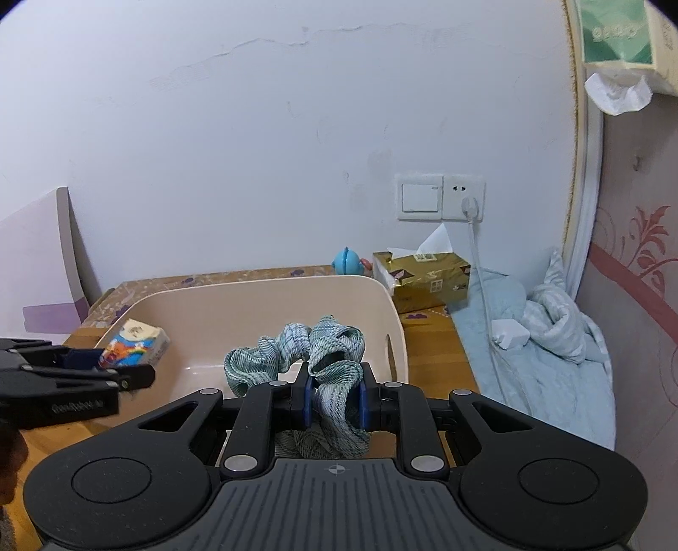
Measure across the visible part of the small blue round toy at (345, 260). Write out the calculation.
True size: about 4.6 cm
Opposite edges: (333, 260), (361, 261)
Size in pixels = sqrt((361 - 333)^2 + (261 - 260)^2) = 28 px
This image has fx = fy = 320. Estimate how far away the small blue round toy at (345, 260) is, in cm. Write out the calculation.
Distance from the camera = focal length * true size / size in pixels = 320 * 4.6 / 28 = 52.6 cm
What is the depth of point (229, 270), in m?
0.655
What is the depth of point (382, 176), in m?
0.540
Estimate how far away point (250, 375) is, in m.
0.135
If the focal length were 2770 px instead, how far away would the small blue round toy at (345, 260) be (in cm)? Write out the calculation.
Distance from the camera = focal length * true size / size in pixels = 2770 * 4.6 / 28 = 455.1 cm
